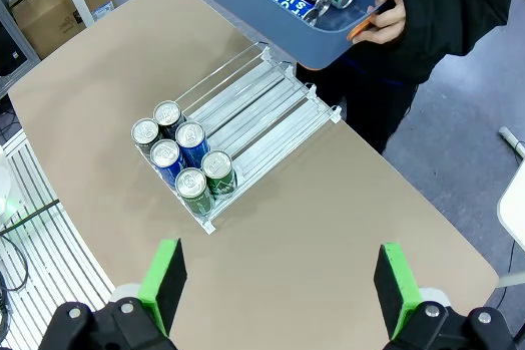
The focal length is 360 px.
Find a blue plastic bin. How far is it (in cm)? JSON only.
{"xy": [316, 47], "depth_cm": 54.9}
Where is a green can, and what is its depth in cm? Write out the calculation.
Location: (217, 167)
Edge pixels: (207, 176), (233, 169)
Apparent size = √((233 − 207)² + (176 − 169)²) = 27 px
Actual size ≈ 4.5 cm
Depth = focal length × actual size ÷ apparent size = 360 × 4.5 ÷ 27 = 60.0 cm
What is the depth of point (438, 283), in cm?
65.0
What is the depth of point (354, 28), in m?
0.536
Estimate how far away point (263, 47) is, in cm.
87.0
